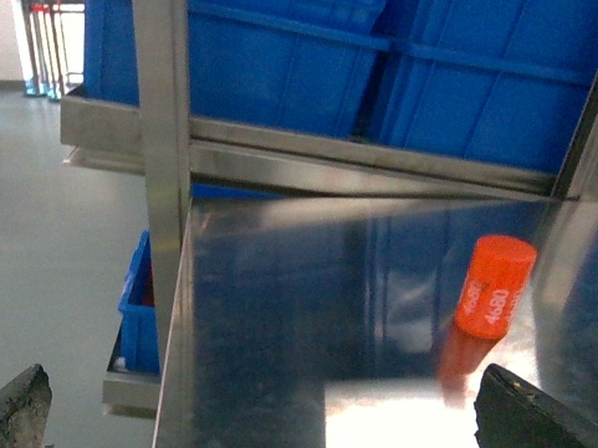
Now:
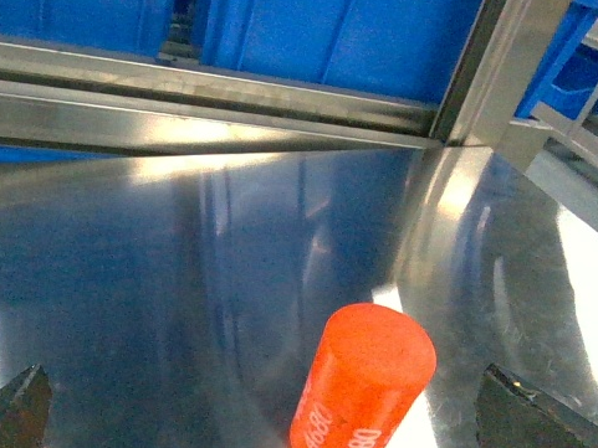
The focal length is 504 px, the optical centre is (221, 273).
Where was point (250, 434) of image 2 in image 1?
[430, 317]
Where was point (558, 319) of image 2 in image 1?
out of view
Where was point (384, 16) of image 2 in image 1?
[511, 113]
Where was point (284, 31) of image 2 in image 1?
[437, 123]
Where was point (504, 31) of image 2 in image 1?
out of view
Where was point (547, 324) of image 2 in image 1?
out of view
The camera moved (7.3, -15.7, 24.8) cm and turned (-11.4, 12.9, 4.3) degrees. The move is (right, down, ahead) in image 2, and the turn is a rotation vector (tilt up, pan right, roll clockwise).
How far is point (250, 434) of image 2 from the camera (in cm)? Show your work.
Match in image 1: (430, 317)
Lens distortion: small
Corrected for the turn = (430, 317) rotated by (11.4, -12.9, -4.3) degrees = (306, 206)
Shift in y = 206 - 434 = -228 px
Pixels from centre = 206 - 273 = -67 px
Depth = (focal length × move down - pixels from centre × move ahead) / shift = (504 × (-15.7) - (-67) × 24.8) / (-228) = (-7912.8 - (-1661.6)) / (-228) = -6251.2 / (-228) = 27.4 cm
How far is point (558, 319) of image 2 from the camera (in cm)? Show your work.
Match in image 1: out of view, so can't triangulate
Estimated depth ≈ 37.6 cm
